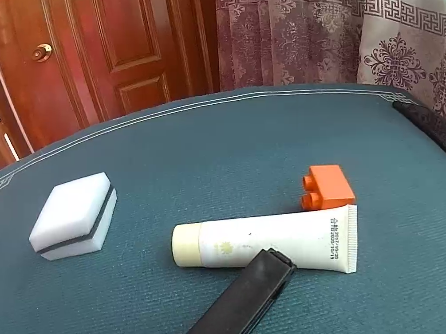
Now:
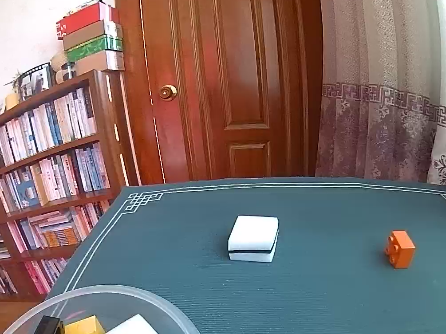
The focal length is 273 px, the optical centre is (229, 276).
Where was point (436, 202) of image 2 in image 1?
[374, 103]
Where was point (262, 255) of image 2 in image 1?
[83, 243]
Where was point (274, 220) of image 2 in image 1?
[101, 180]
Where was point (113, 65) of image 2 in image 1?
out of view
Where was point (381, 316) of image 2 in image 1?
[297, 324]
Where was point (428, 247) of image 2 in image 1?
[373, 167]
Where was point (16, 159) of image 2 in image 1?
out of view
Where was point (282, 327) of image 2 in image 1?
out of view
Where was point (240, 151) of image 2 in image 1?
[133, 91]
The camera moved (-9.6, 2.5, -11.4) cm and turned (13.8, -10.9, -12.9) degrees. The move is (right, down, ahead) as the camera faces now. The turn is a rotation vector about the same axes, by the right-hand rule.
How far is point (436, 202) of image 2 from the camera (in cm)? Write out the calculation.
Match in image 1: (374, 103)
Lens distortion: too large to triangulate
Estimated depth: about 41.0 cm
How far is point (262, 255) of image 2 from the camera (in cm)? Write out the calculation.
Match in image 1: (83, 243)
Lens distortion: too large to triangulate
Estimated depth: about 29.1 cm
